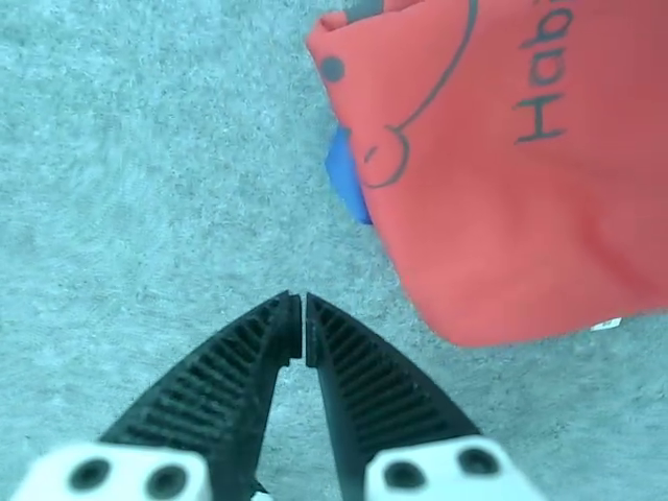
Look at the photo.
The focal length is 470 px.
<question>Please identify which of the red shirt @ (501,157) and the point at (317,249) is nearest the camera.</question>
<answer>the red shirt @ (501,157)</answer>
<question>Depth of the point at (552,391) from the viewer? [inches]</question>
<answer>10.3in</answer>
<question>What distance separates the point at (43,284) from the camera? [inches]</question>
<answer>9.4in</answer>
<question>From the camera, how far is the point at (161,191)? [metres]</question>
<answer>0.223m</answer>
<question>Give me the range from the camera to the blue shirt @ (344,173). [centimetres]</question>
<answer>20.0cm</answer>
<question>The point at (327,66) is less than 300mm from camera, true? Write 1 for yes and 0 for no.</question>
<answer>1</answer>
